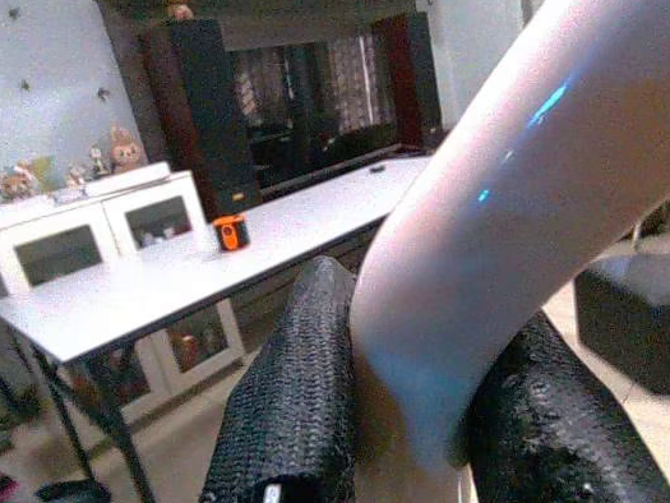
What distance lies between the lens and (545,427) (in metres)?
0.06

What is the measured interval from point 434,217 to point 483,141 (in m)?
0.01

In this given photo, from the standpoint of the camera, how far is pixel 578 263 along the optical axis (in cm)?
6.3

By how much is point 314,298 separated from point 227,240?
3.755 ft

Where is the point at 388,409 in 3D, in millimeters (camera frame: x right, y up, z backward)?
(7, -21, -69)

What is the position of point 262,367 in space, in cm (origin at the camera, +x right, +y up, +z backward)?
(-0.9, -1.5, -6.6)

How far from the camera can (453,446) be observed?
0.239 feet

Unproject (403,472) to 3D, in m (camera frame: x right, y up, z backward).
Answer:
(0.010, -0.032, -0.075)

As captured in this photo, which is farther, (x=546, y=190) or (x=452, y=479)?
(x=452, y=479)

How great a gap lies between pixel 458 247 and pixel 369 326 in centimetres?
1.6

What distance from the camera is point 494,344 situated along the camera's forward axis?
0.06 metres

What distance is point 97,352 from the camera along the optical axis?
85.1cm

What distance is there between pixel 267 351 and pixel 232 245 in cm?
115.1

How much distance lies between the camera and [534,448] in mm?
56

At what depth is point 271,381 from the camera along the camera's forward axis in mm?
61

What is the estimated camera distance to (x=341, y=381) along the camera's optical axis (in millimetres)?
62

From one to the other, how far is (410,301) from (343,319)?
1.3cm

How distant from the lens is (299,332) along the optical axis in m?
0.07

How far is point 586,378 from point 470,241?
2.5 cm
